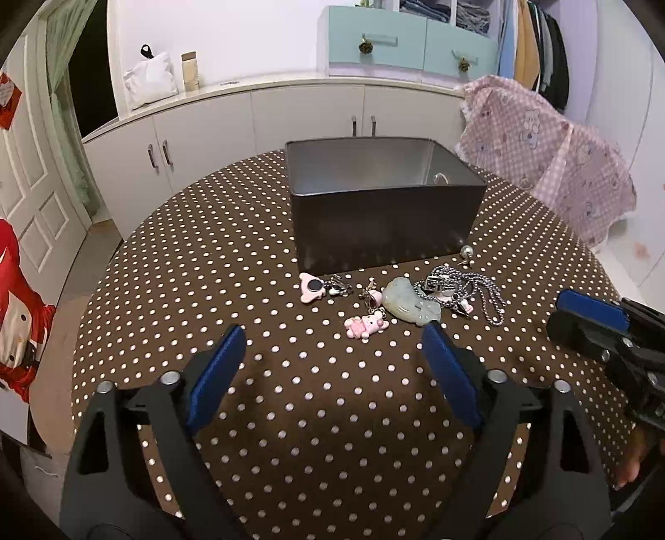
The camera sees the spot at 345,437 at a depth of 10.7 cm.
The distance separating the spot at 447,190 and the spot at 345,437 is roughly 15.8 cm.
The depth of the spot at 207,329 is 15.0 cm.
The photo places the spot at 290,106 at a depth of 73.1 cm.
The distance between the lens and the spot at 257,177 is 29.2 cm.
